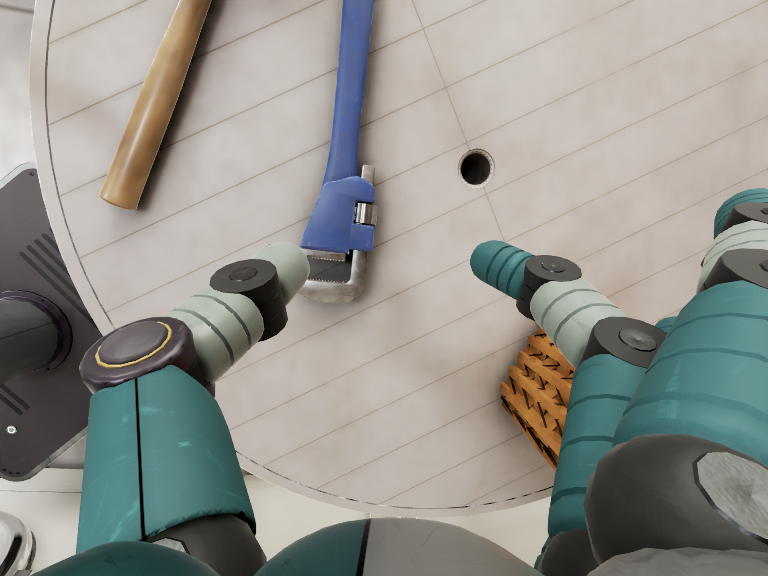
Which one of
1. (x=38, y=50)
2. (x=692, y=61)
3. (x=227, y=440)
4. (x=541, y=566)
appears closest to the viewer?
(x=541, y=566)

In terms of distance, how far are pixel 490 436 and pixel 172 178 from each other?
0.49 meters

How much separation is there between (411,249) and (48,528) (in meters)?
1.27

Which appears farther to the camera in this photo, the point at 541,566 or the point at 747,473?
the point at 541,566

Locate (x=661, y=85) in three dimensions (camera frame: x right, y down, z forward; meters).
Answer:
(0.325, -0.237, 0.397)

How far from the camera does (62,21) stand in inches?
12.77

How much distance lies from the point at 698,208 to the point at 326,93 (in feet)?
1.56

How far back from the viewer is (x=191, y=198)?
36.3 cm

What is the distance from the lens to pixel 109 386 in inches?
4.31

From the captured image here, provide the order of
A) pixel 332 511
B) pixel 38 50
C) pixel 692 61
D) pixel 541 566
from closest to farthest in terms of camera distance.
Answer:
1. pixel 541 566
2. pixel 38 50
3. pixel 692 61
4. pixel 332 511

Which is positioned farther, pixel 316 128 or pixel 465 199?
pixel 465 199

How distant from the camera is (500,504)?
473 millimetres

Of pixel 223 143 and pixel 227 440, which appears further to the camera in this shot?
pixel 223 143

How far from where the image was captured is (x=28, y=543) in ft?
2.73

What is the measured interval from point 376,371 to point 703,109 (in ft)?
1.66

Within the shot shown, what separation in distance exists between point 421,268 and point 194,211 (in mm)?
258

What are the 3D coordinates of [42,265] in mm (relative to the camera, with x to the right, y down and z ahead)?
(-774, -51, 769)

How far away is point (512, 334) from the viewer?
431mm

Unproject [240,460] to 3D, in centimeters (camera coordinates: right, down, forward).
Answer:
(-17.7, 21.3, 42.0)

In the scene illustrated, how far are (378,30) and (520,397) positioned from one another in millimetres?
433

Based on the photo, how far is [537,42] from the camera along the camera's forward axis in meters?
0.37

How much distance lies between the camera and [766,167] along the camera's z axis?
430mm

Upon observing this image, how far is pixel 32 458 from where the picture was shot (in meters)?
0.84
